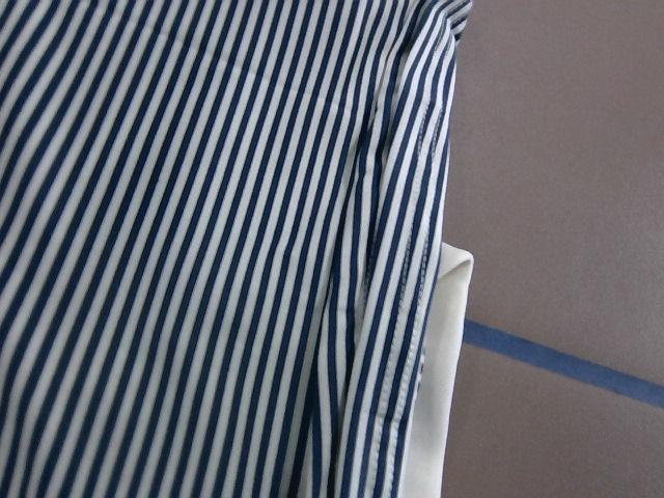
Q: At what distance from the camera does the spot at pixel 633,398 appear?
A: 8.7 inches
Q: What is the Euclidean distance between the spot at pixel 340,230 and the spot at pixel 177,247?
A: 2.4 inches
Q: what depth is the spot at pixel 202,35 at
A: 7.7 inches
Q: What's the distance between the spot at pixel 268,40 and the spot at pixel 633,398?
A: 9.0 inches
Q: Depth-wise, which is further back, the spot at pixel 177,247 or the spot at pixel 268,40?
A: the spot at pixel 268,40
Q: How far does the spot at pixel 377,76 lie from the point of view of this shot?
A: 8.2 inches
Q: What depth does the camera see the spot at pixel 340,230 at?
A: 7.4 inches
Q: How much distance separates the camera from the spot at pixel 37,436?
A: 5.7 inches
